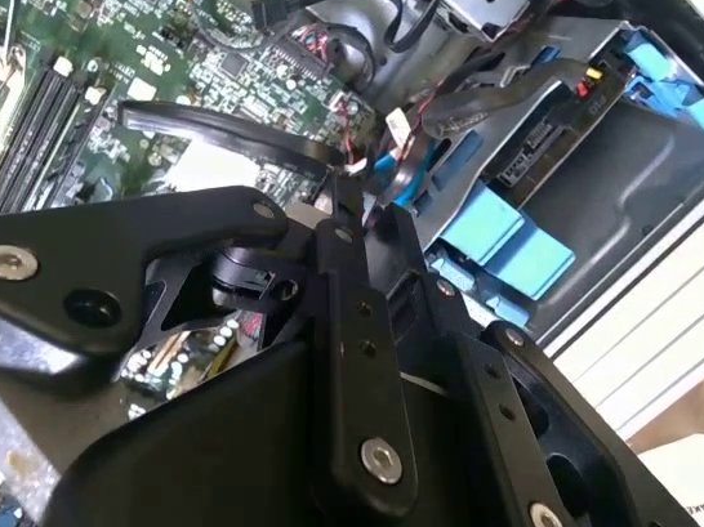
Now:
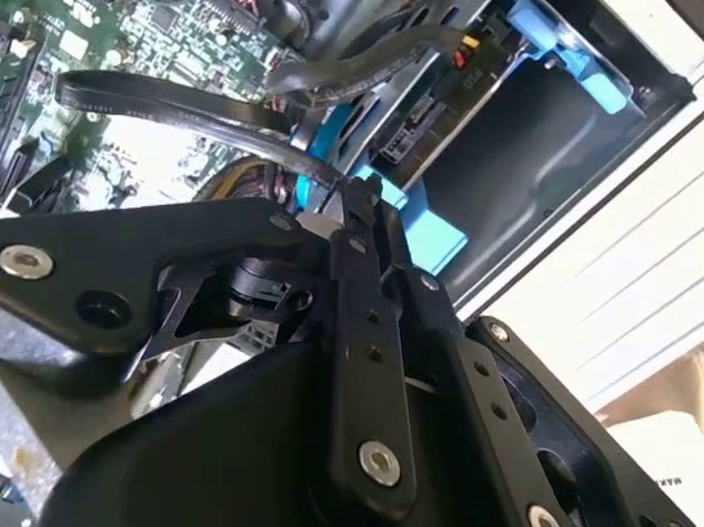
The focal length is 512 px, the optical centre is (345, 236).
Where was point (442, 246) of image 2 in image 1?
[551, 264]
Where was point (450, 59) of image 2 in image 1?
[573, 90]
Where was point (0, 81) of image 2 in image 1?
[72, 128]
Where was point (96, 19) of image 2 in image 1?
[166, 67]
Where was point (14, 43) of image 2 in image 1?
[90, 90]
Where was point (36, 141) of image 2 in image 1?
[93, 186]
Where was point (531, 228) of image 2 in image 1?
[632, 245]
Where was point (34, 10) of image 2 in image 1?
[106, 60]
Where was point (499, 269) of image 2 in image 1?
[608, 283]
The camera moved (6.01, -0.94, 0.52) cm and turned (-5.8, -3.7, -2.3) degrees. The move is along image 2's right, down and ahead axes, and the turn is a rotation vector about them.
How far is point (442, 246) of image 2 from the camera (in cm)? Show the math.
Match in image 1: (551, 264)
Lens distortion: small
Without the rotation = (551, 264) rotated by (5.8, 3.7, 2.3) degrees = (590, 221)
Parallax in x = 590 - 442 = 148 px
Pixels from centre = 590 - 345 = 245 px
Depth = (focal length · move right - pixels from centre · move ahead) / parallax = (512 · 6.01 - 245 · 0.52) / 148 = (3077.12 - 127.4) / 148 = 2949.72 / 148 = 19.9 cm
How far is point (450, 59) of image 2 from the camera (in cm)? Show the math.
Match in image 1: (573, 90)
Lens distortion: small
Without the rotation = (573, 90) rotated by (5.8, 3.7, 2.3) degrees = (630, 37)
Parallax in x = 630 - 450 = 180 px
Pixels from centre = 630 - 345 = 285 px
Depth = (focal length · move right - pixels from centre · move ahead) / parallax = (512 · 6.01 - 285 · 0.52) / 180 = (3077.12 - 148.2) / 180 = 2928.92 / 180 = 16.3 cm
